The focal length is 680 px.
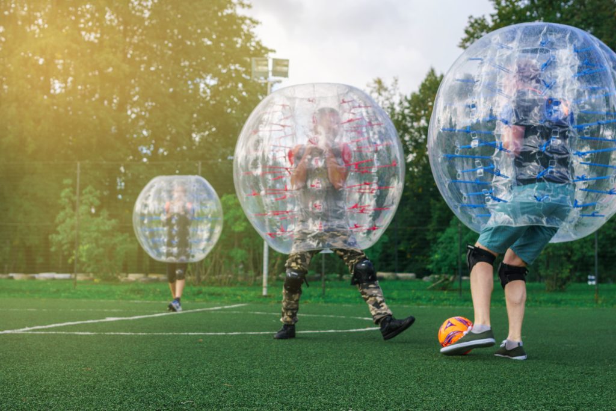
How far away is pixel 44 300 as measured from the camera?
10.8 meters

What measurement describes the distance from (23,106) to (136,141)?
3876 mm

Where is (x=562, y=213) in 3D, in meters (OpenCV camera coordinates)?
(1.43, 0.05, 3.84)

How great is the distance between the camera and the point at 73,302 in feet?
33.8

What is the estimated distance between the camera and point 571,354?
4.65m

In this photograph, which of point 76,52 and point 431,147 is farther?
point 76,52

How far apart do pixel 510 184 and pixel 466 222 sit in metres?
0.60

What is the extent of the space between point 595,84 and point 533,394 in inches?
70.1

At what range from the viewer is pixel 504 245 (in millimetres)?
4227

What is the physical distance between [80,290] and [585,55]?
41.1ft

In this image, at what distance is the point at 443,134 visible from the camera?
4.11 metres

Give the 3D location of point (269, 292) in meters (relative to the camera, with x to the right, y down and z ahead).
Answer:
(-0.84, 1.90, 15.02)

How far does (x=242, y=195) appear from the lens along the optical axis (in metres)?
5.11

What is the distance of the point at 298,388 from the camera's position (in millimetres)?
3219

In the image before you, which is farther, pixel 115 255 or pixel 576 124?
pixel 115 255

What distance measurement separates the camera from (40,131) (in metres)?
22.6

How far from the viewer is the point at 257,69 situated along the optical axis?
41.4ft

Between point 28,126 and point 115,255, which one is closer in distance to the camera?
point 115,255

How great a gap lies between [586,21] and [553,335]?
571 inches

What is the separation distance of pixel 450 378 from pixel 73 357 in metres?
2.33

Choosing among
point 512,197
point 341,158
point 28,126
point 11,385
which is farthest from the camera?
point 28,126

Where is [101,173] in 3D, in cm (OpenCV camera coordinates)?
(-544, -84, 1803)

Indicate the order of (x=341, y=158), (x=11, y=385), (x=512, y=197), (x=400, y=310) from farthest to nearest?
(x=400, y=310), (x=341, y=158), (x=512, y=197), (x=11, y=385)
